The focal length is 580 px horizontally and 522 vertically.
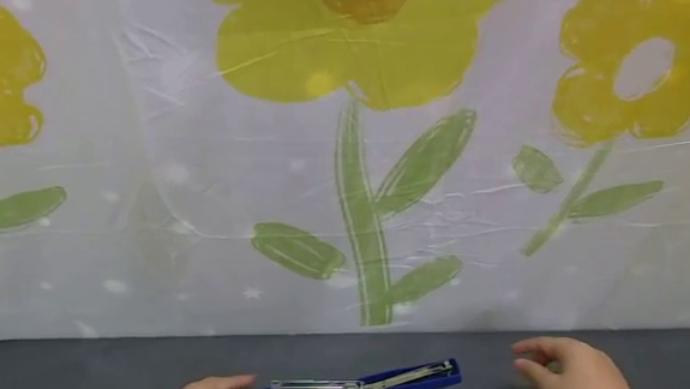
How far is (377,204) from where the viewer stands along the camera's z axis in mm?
608

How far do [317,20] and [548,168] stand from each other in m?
0.29

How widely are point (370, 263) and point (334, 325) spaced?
0.12 m

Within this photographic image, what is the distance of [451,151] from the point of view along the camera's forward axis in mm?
592

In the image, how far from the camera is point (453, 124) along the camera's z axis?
57.2 cm

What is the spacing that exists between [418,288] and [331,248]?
13.9 cm

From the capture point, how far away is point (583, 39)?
53.8 cm

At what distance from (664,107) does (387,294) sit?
1.174 ft

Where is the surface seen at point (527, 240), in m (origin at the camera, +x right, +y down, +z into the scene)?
(0.207, 0.060, 0.672)

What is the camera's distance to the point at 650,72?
1.856 ft

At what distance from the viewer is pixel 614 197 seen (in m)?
0.65

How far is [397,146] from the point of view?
569 millimetres

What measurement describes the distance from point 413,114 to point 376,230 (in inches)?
5.91

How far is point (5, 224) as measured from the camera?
0.57 meters

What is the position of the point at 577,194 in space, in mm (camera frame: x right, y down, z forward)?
(247, 2, 642)

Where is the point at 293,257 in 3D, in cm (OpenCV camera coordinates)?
(-5.8, 7.8, 64.2)

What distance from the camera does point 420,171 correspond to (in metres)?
0.60
